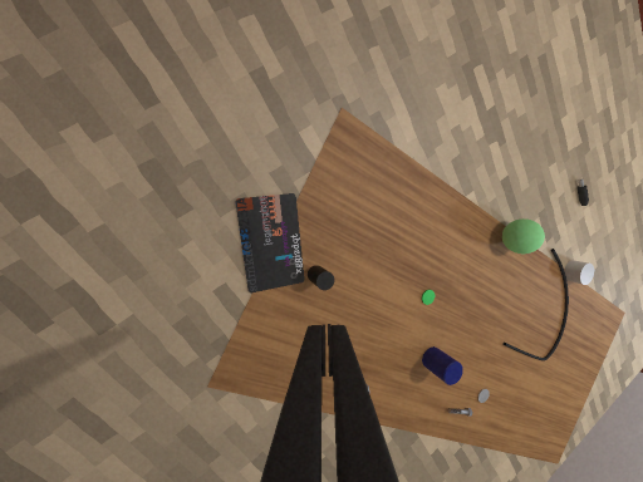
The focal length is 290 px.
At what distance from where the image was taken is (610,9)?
387 millimetres

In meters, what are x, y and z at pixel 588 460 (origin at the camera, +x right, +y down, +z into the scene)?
(0.613, 0.503, 0.673)

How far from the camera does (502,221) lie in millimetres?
372

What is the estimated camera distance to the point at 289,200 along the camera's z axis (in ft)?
0.88

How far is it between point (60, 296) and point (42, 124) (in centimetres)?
12.2

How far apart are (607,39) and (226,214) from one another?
54.5cm

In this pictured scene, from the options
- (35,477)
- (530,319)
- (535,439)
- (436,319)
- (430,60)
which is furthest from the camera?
(535,439)

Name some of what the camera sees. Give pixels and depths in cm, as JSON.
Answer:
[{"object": "ball", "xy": [523, 236], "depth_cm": 33.9}, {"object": "cylinder", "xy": [442, 365], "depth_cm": 32.6}, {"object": "bolt", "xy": [461, 411], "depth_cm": 38.4}, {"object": "coin", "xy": [427, 296], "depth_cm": 34.2}, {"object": "card", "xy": [270, 241], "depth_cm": 26.7}, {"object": "cap", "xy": [320, 278], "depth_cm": 26.2}]

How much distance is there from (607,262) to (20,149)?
0.72 metres

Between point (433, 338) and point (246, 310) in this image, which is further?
point (433, 338)

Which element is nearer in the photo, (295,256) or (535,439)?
(295,256)

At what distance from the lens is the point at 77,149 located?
20.9cm

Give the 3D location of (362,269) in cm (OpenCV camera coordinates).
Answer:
(4.3, 3.0, 30.7)

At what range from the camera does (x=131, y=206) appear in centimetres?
22.6

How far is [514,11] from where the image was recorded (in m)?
0.33

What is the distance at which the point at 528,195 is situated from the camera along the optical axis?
0.38 meters

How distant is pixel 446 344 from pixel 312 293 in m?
0.20

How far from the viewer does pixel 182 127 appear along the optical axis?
23.0cm
